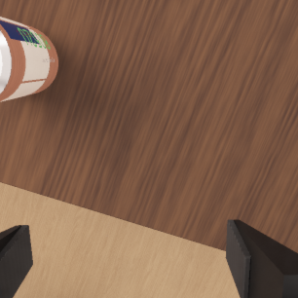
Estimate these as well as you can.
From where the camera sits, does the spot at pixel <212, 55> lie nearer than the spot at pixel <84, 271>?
yes
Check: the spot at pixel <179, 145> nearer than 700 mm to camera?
yes
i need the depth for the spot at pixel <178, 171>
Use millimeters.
I'd say 365 mm.
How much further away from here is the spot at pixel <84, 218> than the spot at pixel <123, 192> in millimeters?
825 mm behind.
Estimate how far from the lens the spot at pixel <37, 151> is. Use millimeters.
The depth is 360 mm.
